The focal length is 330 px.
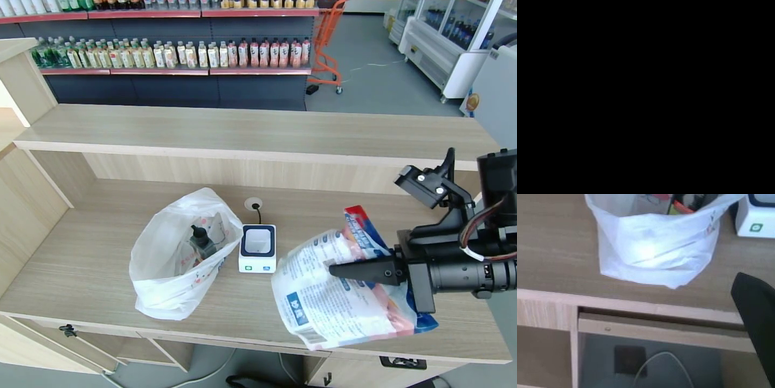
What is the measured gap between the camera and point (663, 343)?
121.2 centimetres

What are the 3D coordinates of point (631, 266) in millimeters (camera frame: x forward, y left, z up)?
(468, 21, 33)

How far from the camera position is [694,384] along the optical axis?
1143mm

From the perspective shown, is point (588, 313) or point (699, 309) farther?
point (588, 313)

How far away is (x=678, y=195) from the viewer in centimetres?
54.6

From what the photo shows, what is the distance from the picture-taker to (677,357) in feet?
3.90

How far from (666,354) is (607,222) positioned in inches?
31.72

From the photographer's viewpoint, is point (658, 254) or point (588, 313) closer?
point (658, 254)

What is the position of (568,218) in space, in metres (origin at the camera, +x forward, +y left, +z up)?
(0.558, 0.132, 0.123)

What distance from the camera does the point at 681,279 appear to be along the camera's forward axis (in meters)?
0.47

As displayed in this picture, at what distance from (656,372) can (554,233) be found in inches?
28.82

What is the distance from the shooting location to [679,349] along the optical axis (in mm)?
1215

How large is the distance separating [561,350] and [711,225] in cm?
69.0

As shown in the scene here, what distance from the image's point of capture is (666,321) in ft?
1.96

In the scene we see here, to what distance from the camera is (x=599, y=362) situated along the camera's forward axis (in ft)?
3.68

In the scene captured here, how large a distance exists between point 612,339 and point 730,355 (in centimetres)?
38.7

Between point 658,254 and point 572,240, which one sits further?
point 572,240

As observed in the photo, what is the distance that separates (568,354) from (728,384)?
0.51 meters

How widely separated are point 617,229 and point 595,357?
761 mm

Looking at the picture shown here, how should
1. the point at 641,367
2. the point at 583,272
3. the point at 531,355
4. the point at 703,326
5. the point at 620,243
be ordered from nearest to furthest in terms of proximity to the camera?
1. the point at 620,243
2. the point at 583,272
3. the point at 703,326
4. the point at 531,355
5. the point at 641,367

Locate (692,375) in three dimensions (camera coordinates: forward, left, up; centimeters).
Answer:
(116.1, -14.6, -28.1)

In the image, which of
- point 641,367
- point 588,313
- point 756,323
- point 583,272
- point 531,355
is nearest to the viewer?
point 756,323

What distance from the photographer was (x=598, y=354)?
1.14 metres
